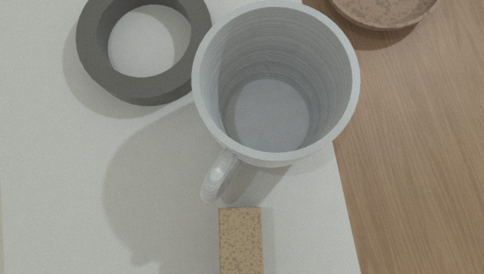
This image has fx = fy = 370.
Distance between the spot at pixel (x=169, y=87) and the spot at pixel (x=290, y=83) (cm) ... 10 cm
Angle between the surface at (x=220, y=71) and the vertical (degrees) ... 4°
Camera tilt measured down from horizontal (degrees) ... 79°
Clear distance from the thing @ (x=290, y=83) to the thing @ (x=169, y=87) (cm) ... 2 cm
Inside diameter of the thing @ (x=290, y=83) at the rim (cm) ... 8 cm
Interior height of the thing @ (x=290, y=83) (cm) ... 10 cm
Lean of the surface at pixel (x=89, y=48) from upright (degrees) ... 90°
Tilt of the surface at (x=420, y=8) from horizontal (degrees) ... 52°
